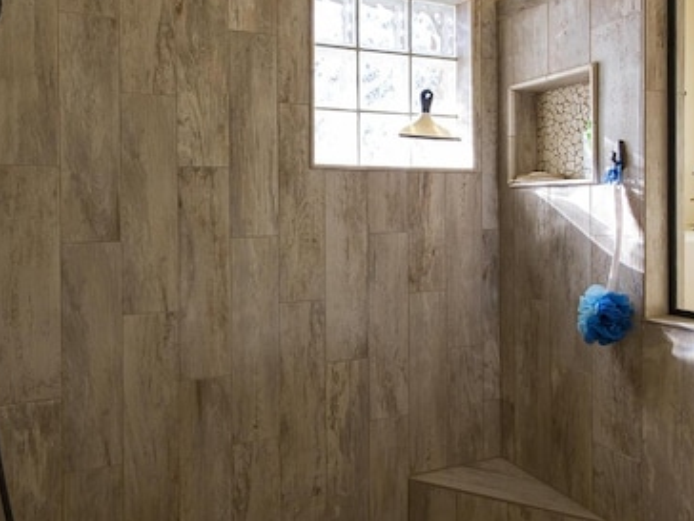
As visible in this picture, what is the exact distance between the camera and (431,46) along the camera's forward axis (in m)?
2.53

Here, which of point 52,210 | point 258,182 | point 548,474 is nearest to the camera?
point 52,210

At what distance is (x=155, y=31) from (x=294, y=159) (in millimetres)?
683

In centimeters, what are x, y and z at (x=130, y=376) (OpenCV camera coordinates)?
(-75, 40, 193)

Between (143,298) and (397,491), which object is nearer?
(143,298)

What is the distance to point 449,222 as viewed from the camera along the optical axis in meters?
2.53

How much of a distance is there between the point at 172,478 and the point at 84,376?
1.58 feet

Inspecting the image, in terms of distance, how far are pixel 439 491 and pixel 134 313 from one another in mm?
1430

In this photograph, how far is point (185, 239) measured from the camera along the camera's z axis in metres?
1.99

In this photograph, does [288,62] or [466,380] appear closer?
[288,62]

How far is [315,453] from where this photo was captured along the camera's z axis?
7.44 feet

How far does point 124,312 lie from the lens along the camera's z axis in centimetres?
190

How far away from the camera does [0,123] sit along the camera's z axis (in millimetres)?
1672

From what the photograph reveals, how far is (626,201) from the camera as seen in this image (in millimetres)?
2099

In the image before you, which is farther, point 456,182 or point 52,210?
point 456,182

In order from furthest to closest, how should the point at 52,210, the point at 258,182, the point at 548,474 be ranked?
1. the point at 548,474
2. the point at 258,182
3. the point at 52,210

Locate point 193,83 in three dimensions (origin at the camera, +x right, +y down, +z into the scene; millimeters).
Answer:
(-558, -642, 1952)

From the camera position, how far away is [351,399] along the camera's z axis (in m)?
2.34

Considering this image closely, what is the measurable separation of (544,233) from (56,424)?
1992 millimetres

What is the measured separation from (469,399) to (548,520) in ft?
1.74

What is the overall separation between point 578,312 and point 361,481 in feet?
3.55

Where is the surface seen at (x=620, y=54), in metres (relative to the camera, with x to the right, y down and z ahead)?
(0.98, -0.75, 2.09)

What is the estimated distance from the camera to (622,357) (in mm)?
2160
